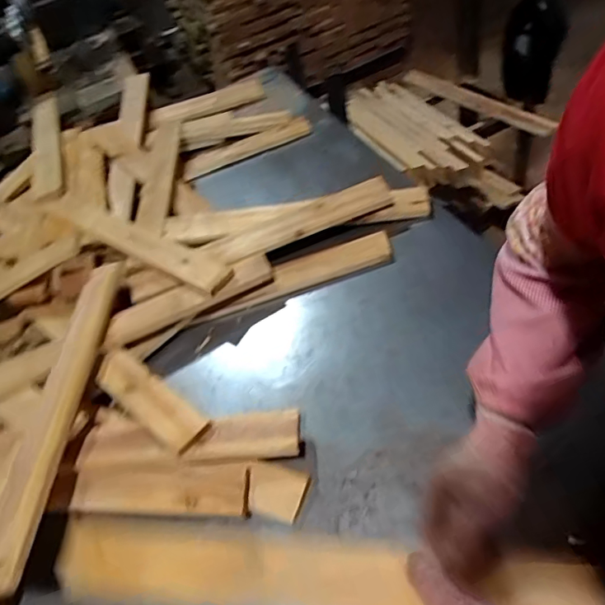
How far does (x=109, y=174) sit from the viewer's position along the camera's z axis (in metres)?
1.036

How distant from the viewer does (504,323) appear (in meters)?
0.447

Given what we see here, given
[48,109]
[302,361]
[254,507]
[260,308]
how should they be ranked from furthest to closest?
[48,109] → [260,308] → [302,361] → [254,507]

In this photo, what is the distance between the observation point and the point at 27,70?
1.190 metres

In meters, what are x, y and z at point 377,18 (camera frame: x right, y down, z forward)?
(0.328, -1.235, 2.027)

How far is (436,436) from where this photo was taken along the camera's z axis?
0.597 meters

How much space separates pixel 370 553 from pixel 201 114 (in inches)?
42.23

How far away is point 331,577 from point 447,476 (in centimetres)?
13.9

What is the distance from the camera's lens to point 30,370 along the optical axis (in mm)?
691

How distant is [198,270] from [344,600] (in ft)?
1.725

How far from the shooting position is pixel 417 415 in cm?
62.6

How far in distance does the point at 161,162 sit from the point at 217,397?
60.6 centimetres

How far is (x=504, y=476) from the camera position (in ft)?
1.322

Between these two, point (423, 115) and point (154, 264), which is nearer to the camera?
point (154, 264)

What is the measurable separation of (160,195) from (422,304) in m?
0.585

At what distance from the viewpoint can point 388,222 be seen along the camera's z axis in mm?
820

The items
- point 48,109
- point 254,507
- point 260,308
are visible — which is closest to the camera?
point 254,507

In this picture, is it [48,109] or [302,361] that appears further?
[48,109]

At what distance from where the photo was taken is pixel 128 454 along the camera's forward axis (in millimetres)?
616

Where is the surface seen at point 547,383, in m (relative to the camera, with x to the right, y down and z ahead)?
(0.217, 0.072, 0.412)

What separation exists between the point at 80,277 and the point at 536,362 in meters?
0.770

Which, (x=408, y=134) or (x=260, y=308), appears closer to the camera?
(x=260, y=308)

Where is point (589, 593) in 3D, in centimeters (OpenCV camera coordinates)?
(24.2, 24.5, 39.2)
